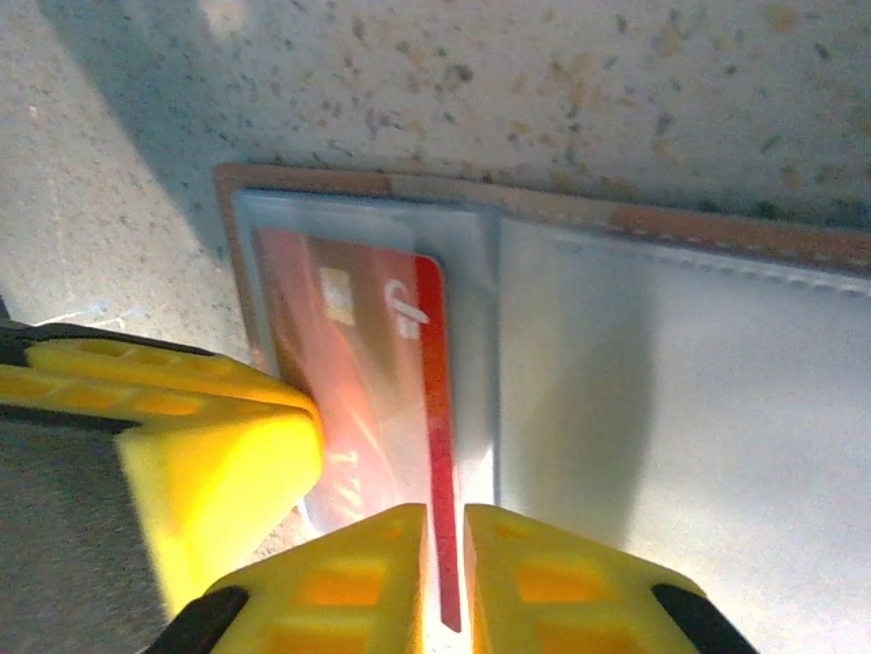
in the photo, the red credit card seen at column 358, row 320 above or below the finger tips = above
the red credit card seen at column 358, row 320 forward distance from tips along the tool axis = 1.0 inches
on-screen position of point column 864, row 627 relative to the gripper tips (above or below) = below
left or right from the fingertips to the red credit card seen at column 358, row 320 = left
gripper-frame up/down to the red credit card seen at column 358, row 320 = up by 1.1 inches
